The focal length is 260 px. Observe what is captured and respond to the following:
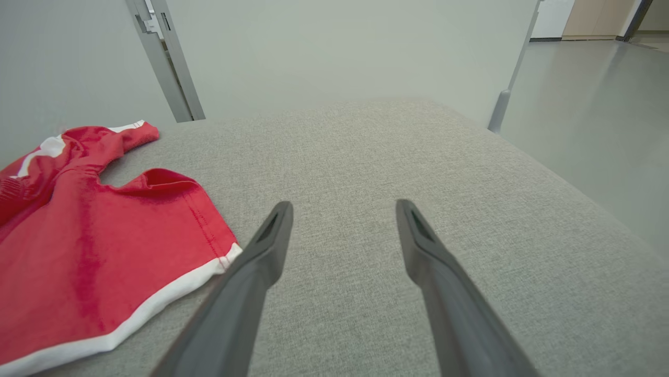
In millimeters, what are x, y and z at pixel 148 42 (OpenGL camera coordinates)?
(-419, 329, -567)

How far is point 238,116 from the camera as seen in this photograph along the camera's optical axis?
408 millimetres

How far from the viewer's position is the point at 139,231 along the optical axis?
0.691 ft

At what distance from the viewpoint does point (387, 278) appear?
18.7 centimetres

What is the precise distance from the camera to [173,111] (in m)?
0.668

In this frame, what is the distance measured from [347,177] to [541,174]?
213mm

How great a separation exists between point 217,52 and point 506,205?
668 mm

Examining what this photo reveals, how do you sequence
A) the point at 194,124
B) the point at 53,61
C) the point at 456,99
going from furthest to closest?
the point at 456,99
the point at 53,61
the point at 194,124

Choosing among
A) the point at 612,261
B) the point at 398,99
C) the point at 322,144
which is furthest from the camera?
the point at 398,99

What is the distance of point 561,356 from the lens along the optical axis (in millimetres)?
149

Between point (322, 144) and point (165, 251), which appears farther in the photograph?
point (322, 144)

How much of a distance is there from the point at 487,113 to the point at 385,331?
3.119 feet

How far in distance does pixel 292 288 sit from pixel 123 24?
697 mm

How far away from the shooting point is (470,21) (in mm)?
691

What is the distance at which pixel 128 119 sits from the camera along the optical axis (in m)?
0.646

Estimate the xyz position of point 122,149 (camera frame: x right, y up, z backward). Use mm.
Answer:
(-246, 45, -295)

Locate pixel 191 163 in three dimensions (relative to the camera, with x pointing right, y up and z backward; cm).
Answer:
(-16.2, 2.7, -29.2)

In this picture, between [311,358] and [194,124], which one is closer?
[311,358]

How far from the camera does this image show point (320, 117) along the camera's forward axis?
0.394m

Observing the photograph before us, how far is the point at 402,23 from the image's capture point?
0.661m

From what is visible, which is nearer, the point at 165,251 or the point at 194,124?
the point at 165,251

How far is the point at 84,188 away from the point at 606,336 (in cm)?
42.5

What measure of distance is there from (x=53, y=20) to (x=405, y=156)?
76.7cm
